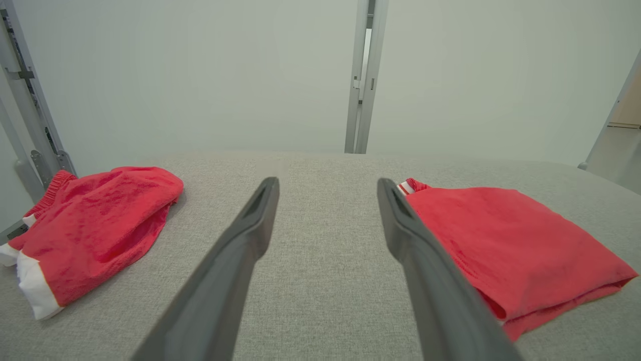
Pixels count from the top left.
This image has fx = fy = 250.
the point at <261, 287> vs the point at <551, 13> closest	point at <261, 287>
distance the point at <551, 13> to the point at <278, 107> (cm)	90
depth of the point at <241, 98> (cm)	79
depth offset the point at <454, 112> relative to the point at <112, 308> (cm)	62
